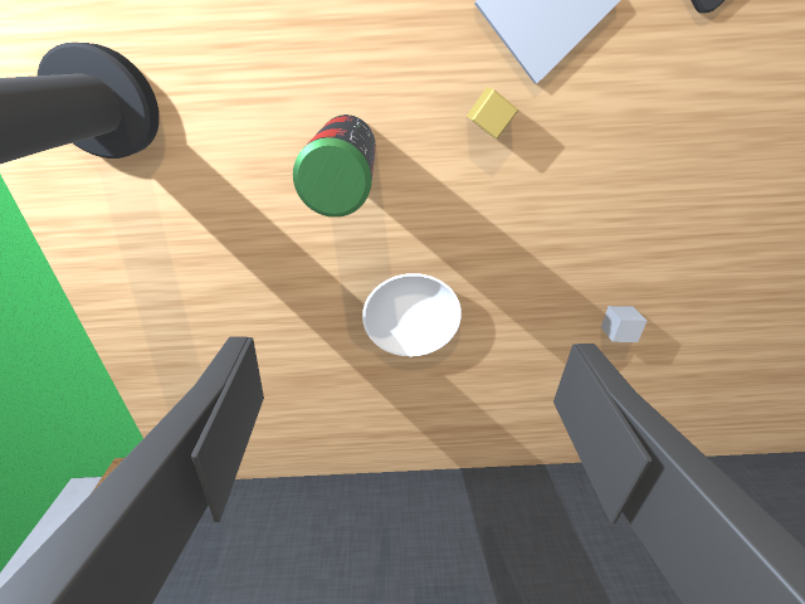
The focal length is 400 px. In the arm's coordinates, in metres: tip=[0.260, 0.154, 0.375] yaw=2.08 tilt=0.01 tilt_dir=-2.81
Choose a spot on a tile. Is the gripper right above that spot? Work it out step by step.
Tile: pixel (542, 28)
Going straight down, the gripper lands at: (394, 157)
Offset right in the image ≈ 0.119 m
Offset up in the image ≈ 0.108 m
Image right, in the arm's axes = (cos(yaw), sin(yaw)) = (cos(2.08), sin(2.08)) = (-0.487, 0.873)
Image up, in the arm's axes = (-sin(yaw), cos(yaw)) = (-0.873, -0.487)
Move = offset right · image right + offset up · image up = 0.119 · (-0.487, 0.873) + 0.108 · (-0.873, -0.487) = (-0.152, 0.051) m
New position = tip + move = (0.260, 0.154) + (-0.152, 0.051) = (0.108, 0.205) m
Distance to move = √((-0.152)² + 0.051²) = 0.160 m
Lined up (within 0.02 m)? 0.160 ≥ 0.02, so no
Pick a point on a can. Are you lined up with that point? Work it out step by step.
Can: pixel (336, 167)
Going straight down, the gripper lands at: (394, 157)
Offset right in the image ≈ -0.041 m
Offset up in the image ≈ 0.019 m (measured parallel to the ground, though from here the point appears below the landing spot)
Image right, in the arm's axes = (cos(yaw), sin(yaw)) = (cos(2.08), sin(2.08)) = (-0.487, 0.873)
Image up, in the arm's axes = (-sin(yaw), cos(yaw)) = (-0.873, -0.487)
Move = offset right · image right + offset up · image up = -0.041 · (-0.487, 0.873) + 0.019 · (-0.873, -0.487) = (0.003, -0.045) m
New position = tip + move = (0.260, 0.154) + (0.003, -0.045) = (0.263, 0.109) m
Distance to move = √(0.003² + (-0.045)²) = 0.045 m
Lined up (within 0.02 m)? 0.045 ≥ 0.02, so no
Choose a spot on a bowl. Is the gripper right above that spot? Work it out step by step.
Bowl: pixel (411, 315)
Going straight down, the gripper lands at: (394, 157)
Offset right in the image ≈ 0.027 m
Offset up in the image ≈ -0.179 m
Image right, in the arm's axes = (cos(yaw), sin(yaw)) = (cos(2.08), sin(2.08)) = (-0.487, 0.873)
Image up, in the arm's axes = (-sin(yaw), cos(yaw)) = (-0.873, -0.487)
Move = offset right · image right + offset up · image up = 0.027 · (-0.487, 0.873) + (-0.179) · (-0.873, -0.487) = (0.143, 0.111) m
New position = tip + move = (0.260, 0.154) + (0.143, 0.111) = (0.403, 0.265) m
Distance to move = √(0.143² + 0.111²) = 0.181 m
Lined up (within 0.02 m)? 0.181 ≥ 0.02, so no
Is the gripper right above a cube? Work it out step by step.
Cube: pixel (623, 324)
Going straight down, the gripper lands at: (394, 157)
Offset right in the image ≈ 0.267 m
Offset up in the image ≈ -0.168 m
Image right, in the arm's axes = (cos(yaw), sin(yaw)) = (cos(2.08), sin(2.08)) = (-0.487, 0.873)
Image up, in the arm's axes = (-sin(yaw), cos(yaw)) = (-0.873, -0.487)
Move = offset right · image right + offset up · image up = 0.267 · (-0.487, 0.873) + (-0.168) · (-0.873, -0.487) = (0.017, 0.315) m
New position = tip + move = (0.260, 0.154) + (0.017, 0.315) = (0.277, 0.469) m
Distance to move = √(0.017² + 0.315²) = 0.315 m
Lined up (within 0.02 m)? 0.315 ≥ 0.02, so no
